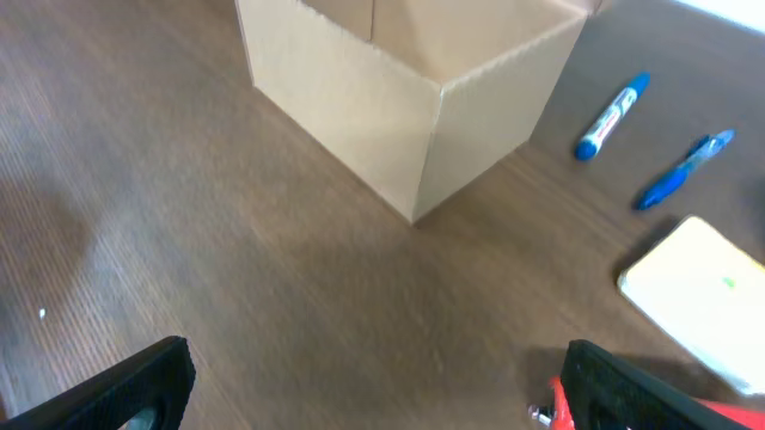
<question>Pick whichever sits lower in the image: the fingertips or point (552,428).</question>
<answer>Point (552,428).</answer>
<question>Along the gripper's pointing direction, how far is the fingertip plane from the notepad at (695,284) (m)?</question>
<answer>0.116 m.</answer>
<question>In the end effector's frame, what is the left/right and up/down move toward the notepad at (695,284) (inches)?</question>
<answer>Right: 7.2 in, then down: 2.3 in.</answer>
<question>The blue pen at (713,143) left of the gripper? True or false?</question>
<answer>False.</answer>
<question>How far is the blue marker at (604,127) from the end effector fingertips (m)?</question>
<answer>0.294 m.</answer>
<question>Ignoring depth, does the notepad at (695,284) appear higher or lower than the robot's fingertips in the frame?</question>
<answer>Higher.</answer>
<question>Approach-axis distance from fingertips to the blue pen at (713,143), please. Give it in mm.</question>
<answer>233 mm.</answer>
